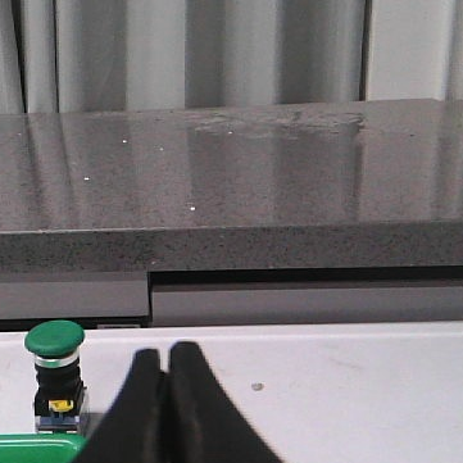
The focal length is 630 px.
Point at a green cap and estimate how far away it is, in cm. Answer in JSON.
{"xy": [57, 337], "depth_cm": 41.0}
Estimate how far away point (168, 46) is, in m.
1.118
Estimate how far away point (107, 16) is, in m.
1.121
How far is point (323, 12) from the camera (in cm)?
110.1
